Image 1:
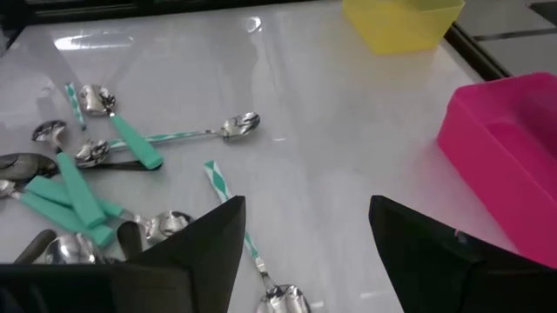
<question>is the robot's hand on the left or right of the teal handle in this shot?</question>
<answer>right</answer>
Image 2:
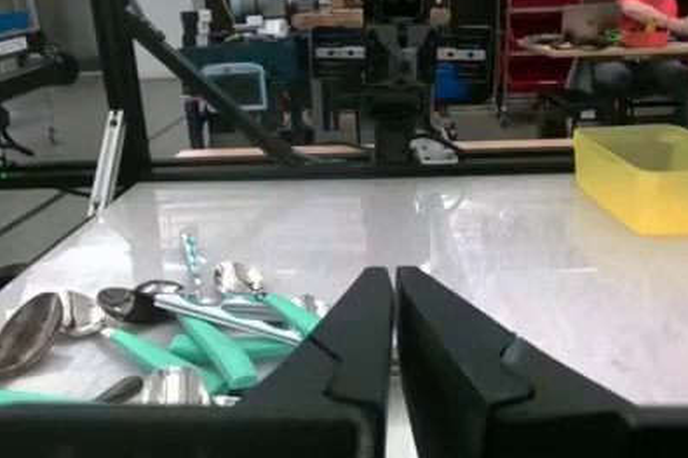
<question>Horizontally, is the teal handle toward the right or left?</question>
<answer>left</answer>
